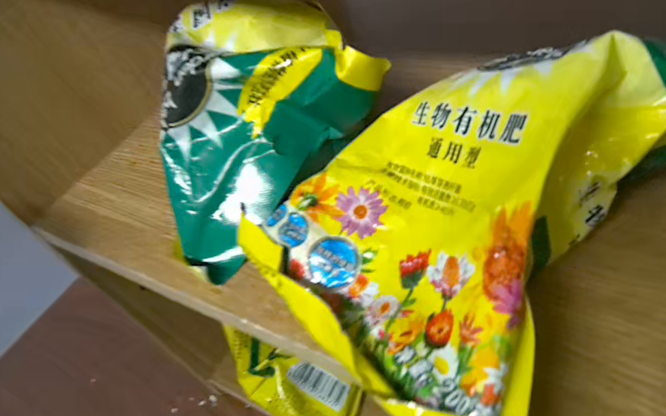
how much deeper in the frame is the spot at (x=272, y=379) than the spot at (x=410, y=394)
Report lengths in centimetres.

18.7

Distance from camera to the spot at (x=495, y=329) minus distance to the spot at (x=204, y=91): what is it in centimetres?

-8.6

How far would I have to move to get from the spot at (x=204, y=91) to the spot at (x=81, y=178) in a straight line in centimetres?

11.0

